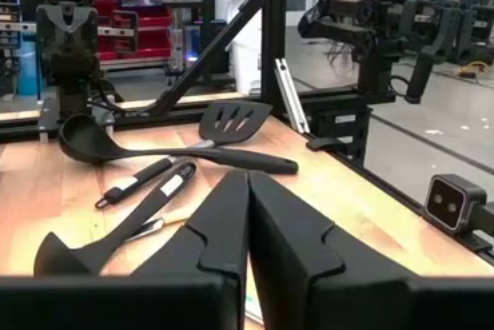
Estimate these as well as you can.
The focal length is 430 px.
* **required lateral move for the black handle at 122,190:** left
* **lateral correction for the utensil at 60,261:** 11.0 cm left
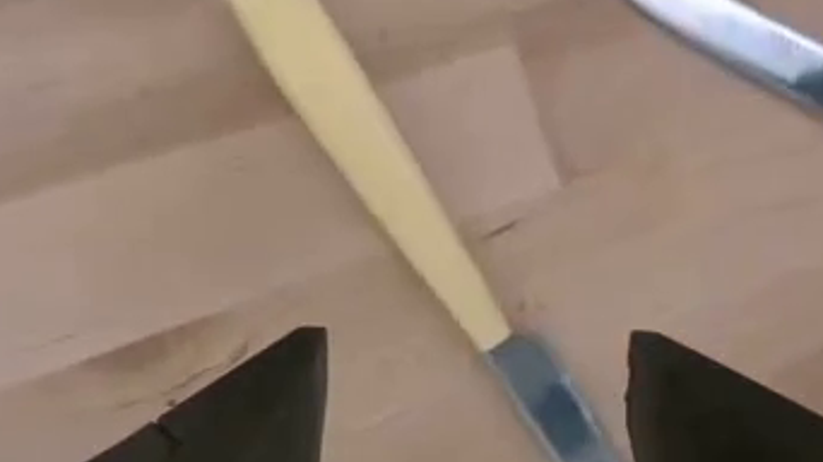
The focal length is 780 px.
* **required lateral move for the pale yellow handle at 306,54:** left
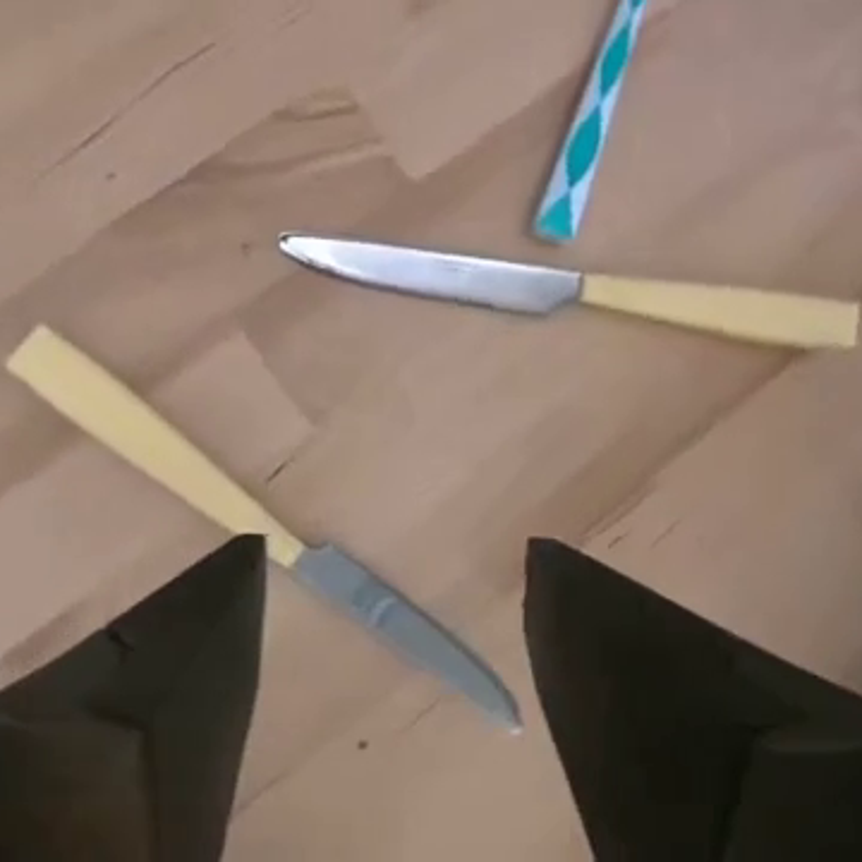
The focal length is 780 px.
* **required lateral move for the pale yellow handle at 61,372:** left
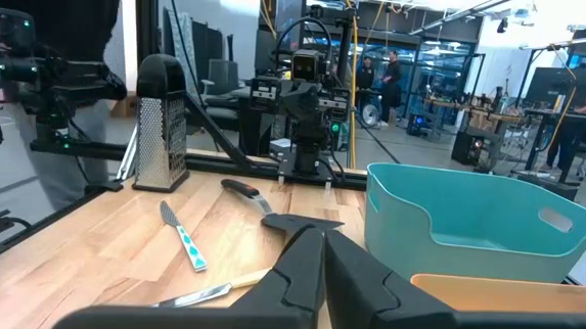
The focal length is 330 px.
* **required lateral move for the utensil at 198,262:** left
